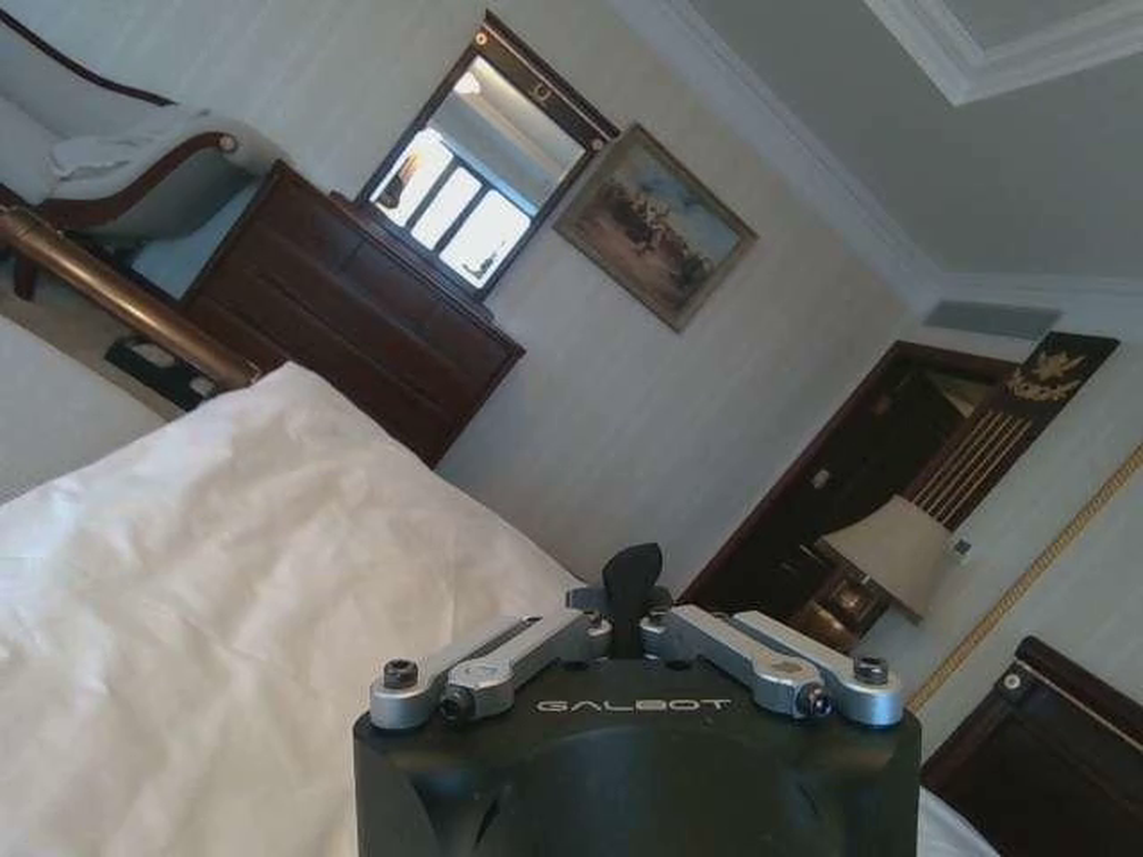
| estimated width of the framed painting at pixel x=645, y=218 | 3 feet |
| larger camera distance the framed painting at pixel x=645, y=218 or the dark dresser at pixel x=308, y=284 | the framed painting |
| the white sheet at pixel x=211, y=588 depth from viewpoint | 2 feet |
| line length the framed painting at pixel x=645, y=218 to the dark dresser at pixel x=308, y=284 | 5 feet |
